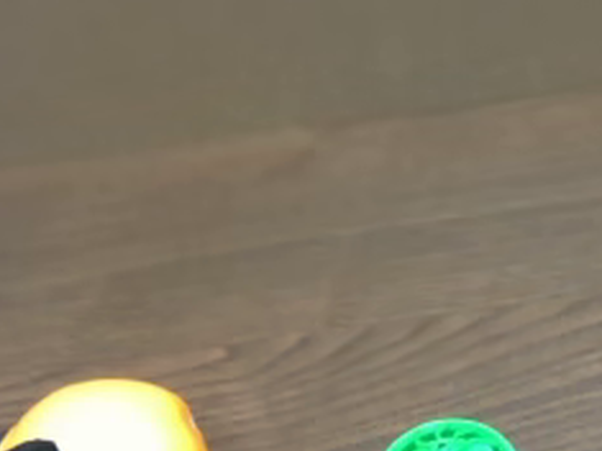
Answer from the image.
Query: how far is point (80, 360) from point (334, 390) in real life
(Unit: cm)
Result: 13.3 centimeters
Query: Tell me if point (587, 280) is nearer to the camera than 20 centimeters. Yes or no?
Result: No
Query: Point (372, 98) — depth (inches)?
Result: 23.9 inches
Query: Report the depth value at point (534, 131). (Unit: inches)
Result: 21.6 inches
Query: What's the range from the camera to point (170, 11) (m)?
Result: 0.585 meters
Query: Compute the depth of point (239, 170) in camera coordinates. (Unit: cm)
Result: 58.2 centimeters
